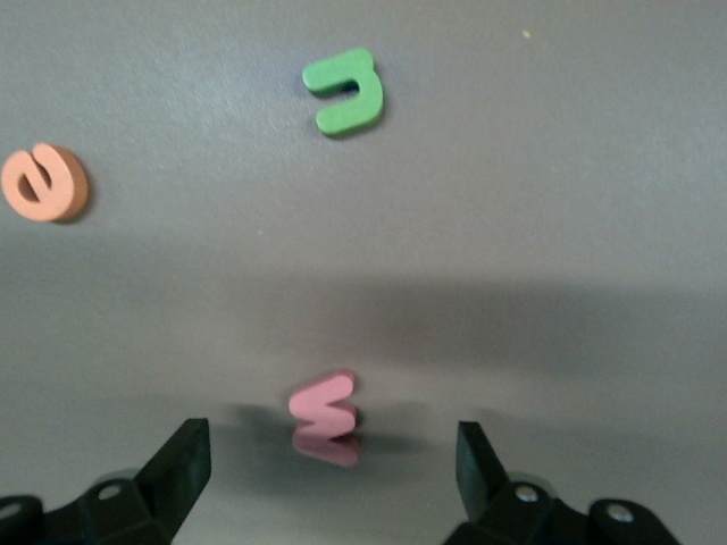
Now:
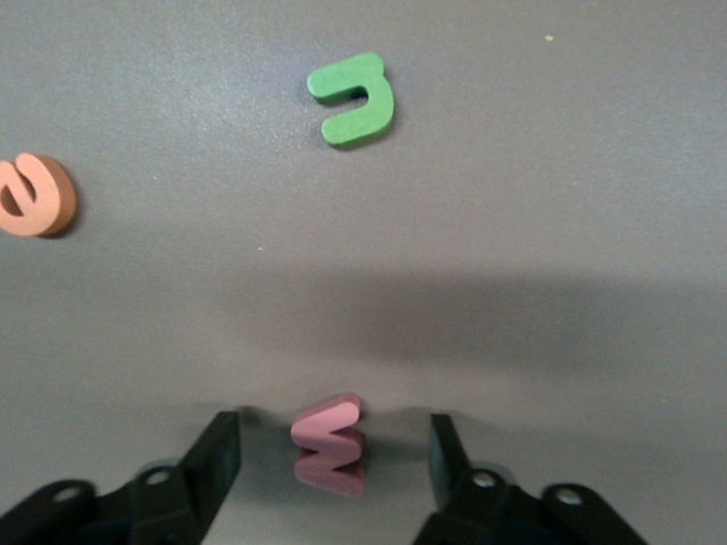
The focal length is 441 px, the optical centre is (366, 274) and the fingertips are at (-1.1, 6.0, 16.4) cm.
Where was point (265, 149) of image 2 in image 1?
[264, 139]
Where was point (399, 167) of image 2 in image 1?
[389, 155]
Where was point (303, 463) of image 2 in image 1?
[300, 434]
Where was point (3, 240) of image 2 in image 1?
[20, 225]
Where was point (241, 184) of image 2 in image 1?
[241, 172]
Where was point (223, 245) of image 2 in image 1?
[224, 229]
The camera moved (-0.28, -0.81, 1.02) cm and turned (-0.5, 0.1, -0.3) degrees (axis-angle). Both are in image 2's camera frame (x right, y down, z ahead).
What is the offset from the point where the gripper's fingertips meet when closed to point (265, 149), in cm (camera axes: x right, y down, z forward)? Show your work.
In image 1: (264, 139)
Lens distortion: small
Without the rotation = (264, 139) rotated by (0.5, -0.1, 0.3) degrees = (264, 134)
Parallax in y = 134 - 149 = -15 px
Pixels from centre = 134 - 274 = -140 px
Depth = (focal length * move down - pixels from centre * move ahead) / parallax = (441 * (-0.81) - (-140) * 1.02) / (-15) = (-357.21 - (-142.8)) / (-15) = -214.41 / (-15) = 14.3 cm
Right of the camera = (x - centre x) * depth / focal length = (265 - 366) * 14.3 / 441 = -3.3 cm
Down from the camera = (y - centre y) * depth / focal length = (149 - 274) * 14.3 / 441 = -4.1 cm
From the fingertips = (right, down, depth) - fingertips = (-3.3, -4.1, 14.3) - (-1.1, 6.0, 16.4) = (-2.2, -10.1, -2.1) cm
If I closed now, would that point be between the fingertips? no
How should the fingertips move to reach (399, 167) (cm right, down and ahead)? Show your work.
In image 1: (389, 155)
Lens distortion: small
Without the rotation = (389, 155) rotated by (0.5, -0.1, 0.3) degrees = (389, 151)
Parallax in y = 151 - 167 = -16 px
Pixels from centre = 151 - 274 = -123 px
Depth = (focal length * move down - pixels from centre * move ahead) / parallax = (441 * (-0.81) - (-123) * 1.02) / (-16) = (-357.21 - (-125.46)) / (-16) = -231.75 / (-16) = 14.5 cm
Right of the camera = (x - centre x) * depth / focal length = (399 - 366) * 14.5 / 441 = 1.1 cm
Down from the camera = (y - centre y) * depth / focal length = (167 - 274) * 14.5 / 441 = -3.5 cm
From the fingertips = (right, down, depth) - fingertips = (1.1, -3.5, 14.5) - (-1.1, 6.0, 16.4) = (2.2, -9.5, -1.9) cm
If I closed now, would that point be between the fingertips? no
